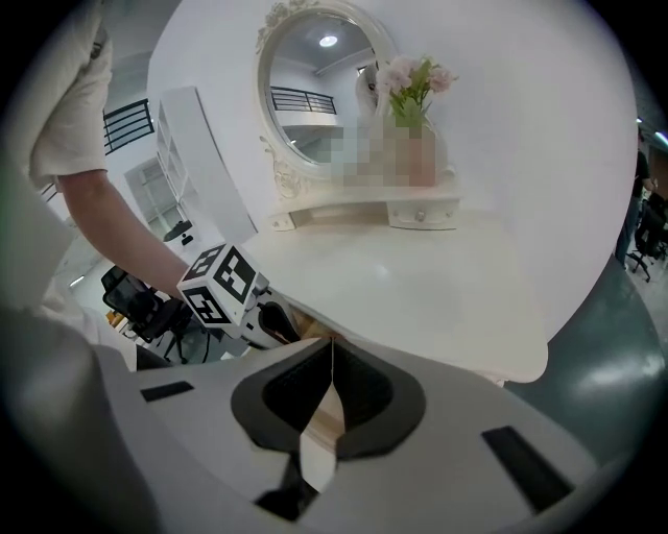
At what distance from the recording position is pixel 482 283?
214 millimetres

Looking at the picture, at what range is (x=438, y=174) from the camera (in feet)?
1.10

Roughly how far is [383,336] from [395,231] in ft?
0.97

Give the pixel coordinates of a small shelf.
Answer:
(423,216)

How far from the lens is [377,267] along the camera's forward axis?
1.065 feet

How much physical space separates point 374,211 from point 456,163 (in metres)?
0.29

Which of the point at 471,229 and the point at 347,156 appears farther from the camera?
the point at 347,156

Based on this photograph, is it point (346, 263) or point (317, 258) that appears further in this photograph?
point (317, 258)

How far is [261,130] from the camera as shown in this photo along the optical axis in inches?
21.14

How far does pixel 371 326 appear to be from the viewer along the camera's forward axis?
226 mm

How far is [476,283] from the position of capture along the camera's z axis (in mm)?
219

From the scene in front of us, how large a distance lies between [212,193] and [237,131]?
461mm

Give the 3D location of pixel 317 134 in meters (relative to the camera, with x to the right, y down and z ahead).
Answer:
(-0.065, -0.496, 0.497)

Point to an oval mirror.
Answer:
[324,89]

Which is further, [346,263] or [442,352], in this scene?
[346,263]

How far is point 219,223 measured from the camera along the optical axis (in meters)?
0.95

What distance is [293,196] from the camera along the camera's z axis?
27.41 inches

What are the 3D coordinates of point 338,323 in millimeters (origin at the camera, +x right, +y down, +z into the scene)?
(6, 95, 246)

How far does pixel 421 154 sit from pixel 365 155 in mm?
185
